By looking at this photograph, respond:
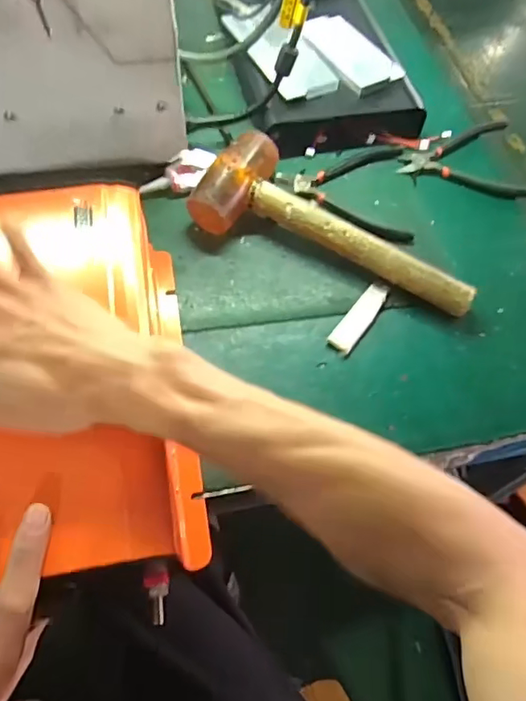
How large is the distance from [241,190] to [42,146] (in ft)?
0.650

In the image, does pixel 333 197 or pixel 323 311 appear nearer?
pixel 323 311

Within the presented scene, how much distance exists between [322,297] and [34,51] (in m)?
0.326

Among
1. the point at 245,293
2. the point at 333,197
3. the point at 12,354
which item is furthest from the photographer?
the point at 333,197

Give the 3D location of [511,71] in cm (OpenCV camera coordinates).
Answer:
(86.0, -96.5, 187.4)

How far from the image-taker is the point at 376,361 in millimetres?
475

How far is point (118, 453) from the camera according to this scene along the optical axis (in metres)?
0.329

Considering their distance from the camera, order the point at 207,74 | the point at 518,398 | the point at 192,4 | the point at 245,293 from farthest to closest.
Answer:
the point at 192,4 > the point at 207,74 > the point at 245,293 > the point at 518,398

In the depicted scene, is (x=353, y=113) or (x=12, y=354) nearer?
(x=12, y=354)

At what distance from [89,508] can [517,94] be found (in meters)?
2.032

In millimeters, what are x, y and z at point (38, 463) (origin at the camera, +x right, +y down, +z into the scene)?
(-135, 68, 326)

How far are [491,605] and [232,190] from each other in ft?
1.310

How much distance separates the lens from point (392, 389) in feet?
1.510

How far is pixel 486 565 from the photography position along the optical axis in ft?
0.911

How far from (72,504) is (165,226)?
1.030 ft

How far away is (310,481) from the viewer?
31.0 cm

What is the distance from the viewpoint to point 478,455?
1.468 ft

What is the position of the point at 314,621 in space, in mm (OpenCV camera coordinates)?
(92, 488, 972)

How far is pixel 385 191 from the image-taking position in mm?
580

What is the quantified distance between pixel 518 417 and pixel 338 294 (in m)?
0.187

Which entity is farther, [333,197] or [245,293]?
[333,197]

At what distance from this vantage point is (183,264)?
51.7cm

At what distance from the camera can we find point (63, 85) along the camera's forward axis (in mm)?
486
